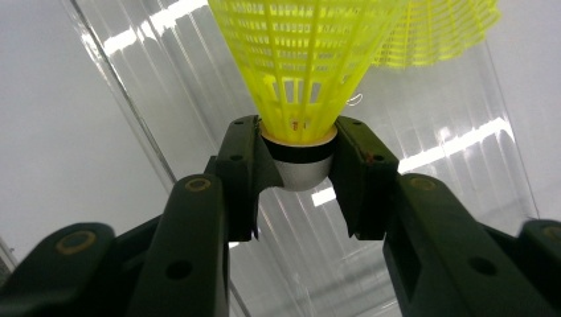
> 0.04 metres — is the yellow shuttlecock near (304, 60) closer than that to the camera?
no
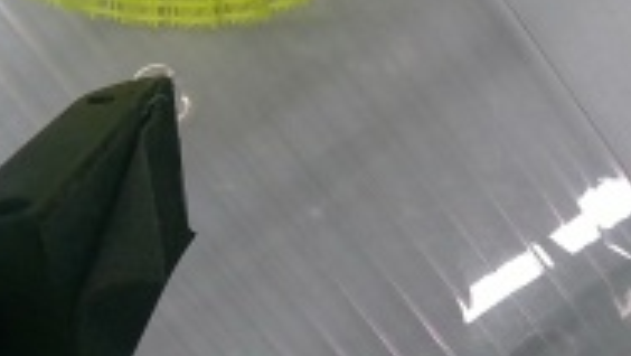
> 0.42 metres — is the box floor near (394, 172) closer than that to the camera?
yes
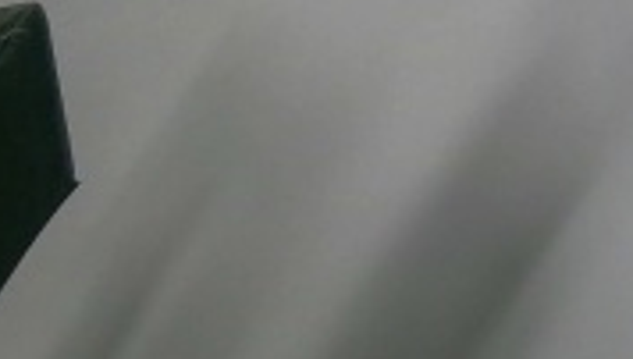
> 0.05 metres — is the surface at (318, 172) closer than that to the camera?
no
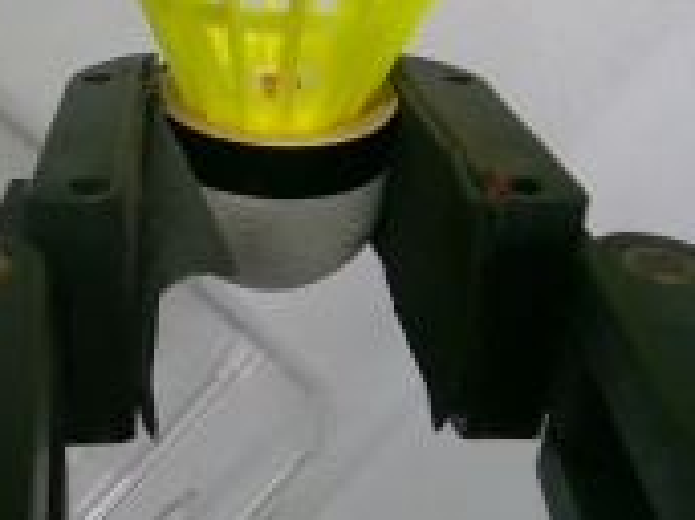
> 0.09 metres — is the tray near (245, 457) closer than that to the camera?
no
